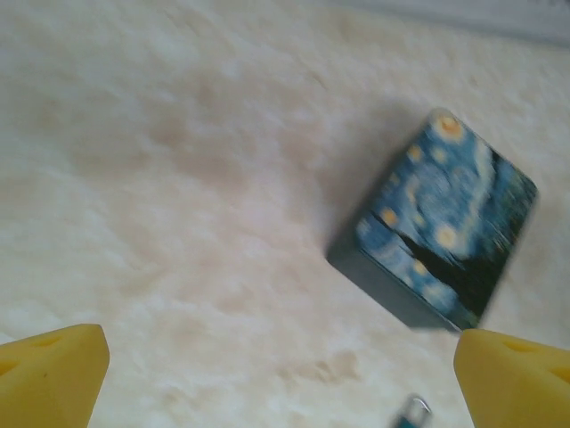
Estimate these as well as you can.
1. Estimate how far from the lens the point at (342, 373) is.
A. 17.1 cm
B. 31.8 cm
B
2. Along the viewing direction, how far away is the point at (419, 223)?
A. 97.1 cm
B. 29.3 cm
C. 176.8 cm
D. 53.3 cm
B
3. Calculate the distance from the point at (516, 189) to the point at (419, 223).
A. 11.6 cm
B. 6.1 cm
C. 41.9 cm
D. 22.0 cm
A
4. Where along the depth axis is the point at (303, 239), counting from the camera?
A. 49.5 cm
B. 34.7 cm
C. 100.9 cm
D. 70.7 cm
B
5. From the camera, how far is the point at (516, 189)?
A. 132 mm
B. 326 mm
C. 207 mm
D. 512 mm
B
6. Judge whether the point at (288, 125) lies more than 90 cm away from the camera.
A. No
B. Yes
A
